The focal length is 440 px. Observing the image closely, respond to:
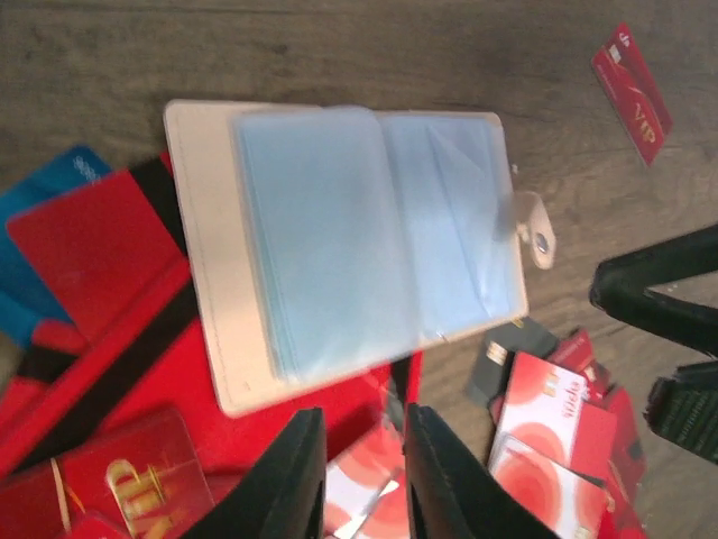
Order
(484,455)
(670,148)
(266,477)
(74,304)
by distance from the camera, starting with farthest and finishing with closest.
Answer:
(670,148)
(484,455)
(74,304)
(266,477)

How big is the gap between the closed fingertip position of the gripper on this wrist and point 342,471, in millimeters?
78

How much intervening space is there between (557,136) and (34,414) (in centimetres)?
27.0

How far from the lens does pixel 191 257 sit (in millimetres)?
143

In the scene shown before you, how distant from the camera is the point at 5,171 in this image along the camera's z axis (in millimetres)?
125

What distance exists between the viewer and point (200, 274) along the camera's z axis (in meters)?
0.143

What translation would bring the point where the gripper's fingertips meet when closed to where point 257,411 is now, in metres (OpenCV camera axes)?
(-0.038, 0.014, 0.059)

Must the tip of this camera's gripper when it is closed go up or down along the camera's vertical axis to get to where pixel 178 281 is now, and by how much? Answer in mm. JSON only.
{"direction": "up", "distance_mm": 32}

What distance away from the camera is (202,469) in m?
0.143

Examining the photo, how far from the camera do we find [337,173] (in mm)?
165

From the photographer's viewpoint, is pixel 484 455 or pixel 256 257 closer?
pixel 256 257

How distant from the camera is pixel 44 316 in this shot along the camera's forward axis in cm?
12.7

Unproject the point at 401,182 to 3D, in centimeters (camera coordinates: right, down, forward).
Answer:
(1.5, -3.7, 18.1)

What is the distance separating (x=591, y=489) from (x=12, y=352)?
10.71 inches

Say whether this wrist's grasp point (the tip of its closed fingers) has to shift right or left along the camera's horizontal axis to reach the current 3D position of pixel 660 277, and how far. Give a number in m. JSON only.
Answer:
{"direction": "right", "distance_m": 0.083}

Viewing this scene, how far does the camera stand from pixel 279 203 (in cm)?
15.5

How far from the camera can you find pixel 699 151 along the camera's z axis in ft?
1.113

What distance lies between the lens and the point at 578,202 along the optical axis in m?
0.260

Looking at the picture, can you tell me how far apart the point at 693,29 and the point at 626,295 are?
34.4 centimetres

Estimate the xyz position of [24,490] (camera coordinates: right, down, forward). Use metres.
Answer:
(-0.093, 0.059, 0.119)

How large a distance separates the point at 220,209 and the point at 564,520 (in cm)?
23.1

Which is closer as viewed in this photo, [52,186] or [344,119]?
[52,186]

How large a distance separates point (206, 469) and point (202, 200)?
89mm

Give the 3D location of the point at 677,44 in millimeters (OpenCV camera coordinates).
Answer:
(237, -173, 329)

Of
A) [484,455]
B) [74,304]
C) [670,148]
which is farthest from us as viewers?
[670,148]

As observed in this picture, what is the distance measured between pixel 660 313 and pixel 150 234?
0.158 meters
